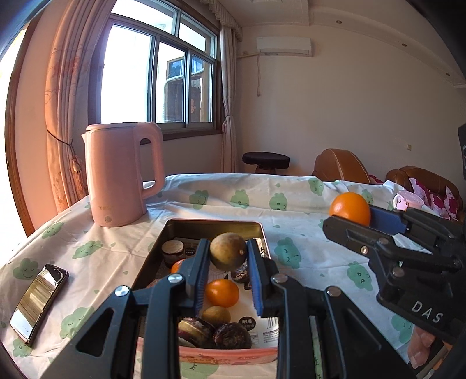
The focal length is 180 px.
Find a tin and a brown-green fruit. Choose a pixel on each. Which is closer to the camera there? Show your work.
Tin: at (256, 230), depth ≈ 27.7 cm
Brown-green fruit: at (228, 252), depth ≈ 10.2 cm
Depths: 10.2 < 27.7
Answer: brown-green fruit
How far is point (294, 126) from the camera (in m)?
2.22
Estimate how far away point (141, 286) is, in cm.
16.5
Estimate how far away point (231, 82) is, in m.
1.99
